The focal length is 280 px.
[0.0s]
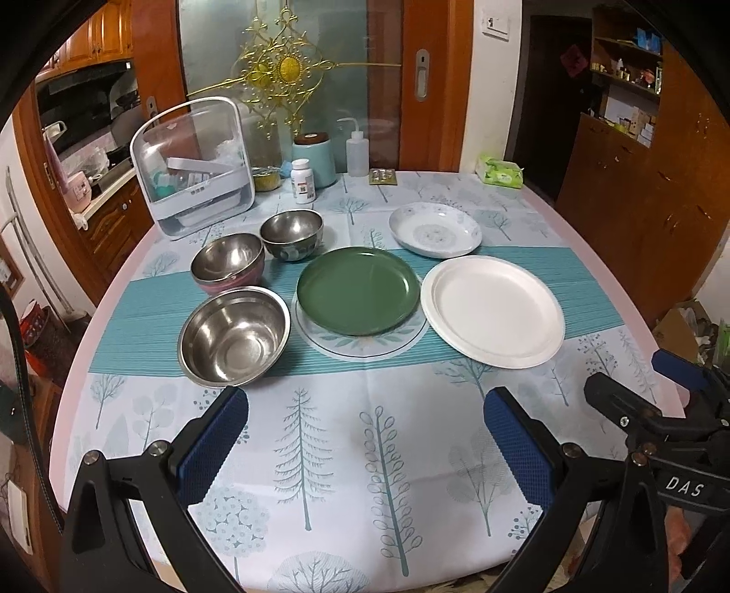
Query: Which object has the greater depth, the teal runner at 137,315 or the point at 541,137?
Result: The point at 541,137.
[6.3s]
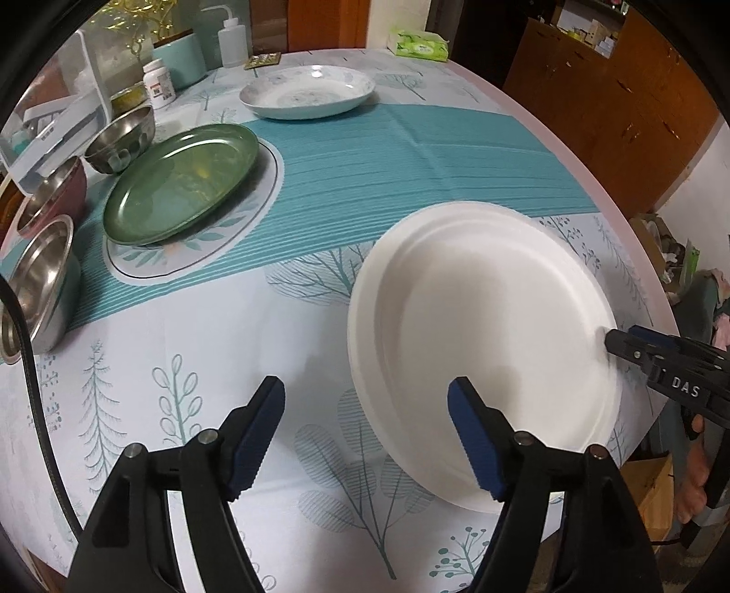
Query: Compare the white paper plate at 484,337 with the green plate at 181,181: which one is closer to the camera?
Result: The white paper plate.
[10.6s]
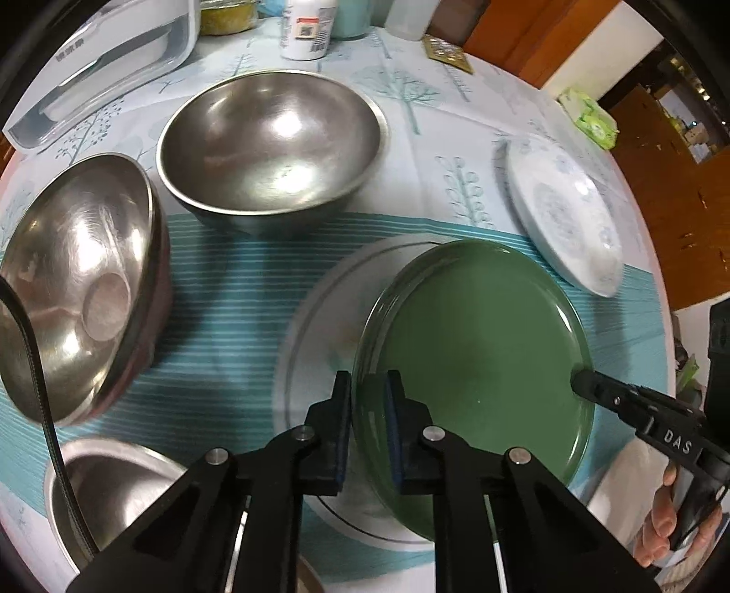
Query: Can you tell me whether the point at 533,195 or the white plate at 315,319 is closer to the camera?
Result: The white plate at 315,319.
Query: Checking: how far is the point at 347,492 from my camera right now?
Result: 12.7 cm.
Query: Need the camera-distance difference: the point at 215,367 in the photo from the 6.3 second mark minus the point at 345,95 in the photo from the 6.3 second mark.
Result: -15.2 cm.
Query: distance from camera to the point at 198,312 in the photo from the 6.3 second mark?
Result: 16.7 cm.
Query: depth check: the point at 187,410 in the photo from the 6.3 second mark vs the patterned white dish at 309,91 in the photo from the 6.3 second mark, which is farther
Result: The patterned white dish at 309,91 in the photo from the 6.3 second mark.
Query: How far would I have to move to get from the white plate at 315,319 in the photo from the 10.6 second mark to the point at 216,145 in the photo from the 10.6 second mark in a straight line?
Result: 10.9 cm.
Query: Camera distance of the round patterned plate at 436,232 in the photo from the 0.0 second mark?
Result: 51.7 cm.
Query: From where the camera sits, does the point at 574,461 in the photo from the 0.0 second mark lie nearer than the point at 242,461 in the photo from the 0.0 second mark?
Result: Yes.
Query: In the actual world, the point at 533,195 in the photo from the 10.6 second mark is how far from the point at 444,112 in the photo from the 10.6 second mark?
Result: 11.8 cm.
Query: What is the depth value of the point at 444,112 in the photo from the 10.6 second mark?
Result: 21.9 cm.
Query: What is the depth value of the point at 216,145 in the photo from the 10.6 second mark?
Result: 11.4 cm.
